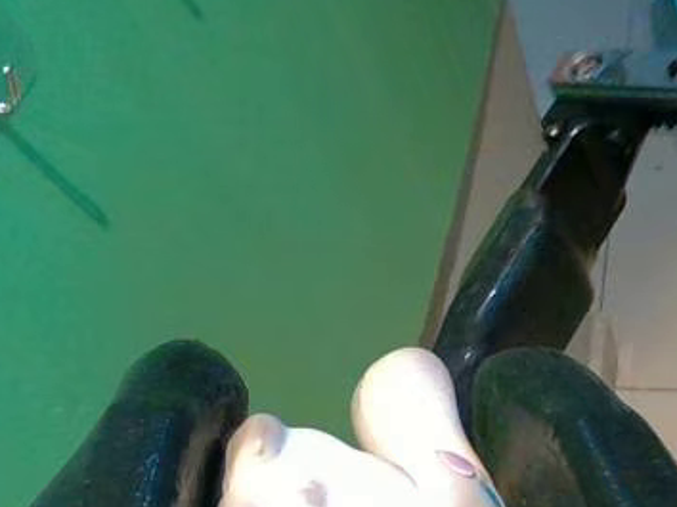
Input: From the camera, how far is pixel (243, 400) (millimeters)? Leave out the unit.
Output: 98
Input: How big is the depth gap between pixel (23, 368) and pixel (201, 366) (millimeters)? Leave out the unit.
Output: 151
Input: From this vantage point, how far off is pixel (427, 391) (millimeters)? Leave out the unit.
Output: 98
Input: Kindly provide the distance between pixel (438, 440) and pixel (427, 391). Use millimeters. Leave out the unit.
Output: 9
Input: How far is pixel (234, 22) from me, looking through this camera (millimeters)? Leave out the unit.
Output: 356
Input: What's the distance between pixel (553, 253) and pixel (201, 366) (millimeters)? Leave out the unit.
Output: 77
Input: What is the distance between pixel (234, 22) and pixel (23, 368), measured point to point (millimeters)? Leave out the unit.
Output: 189
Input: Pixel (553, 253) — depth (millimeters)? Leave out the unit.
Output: 143
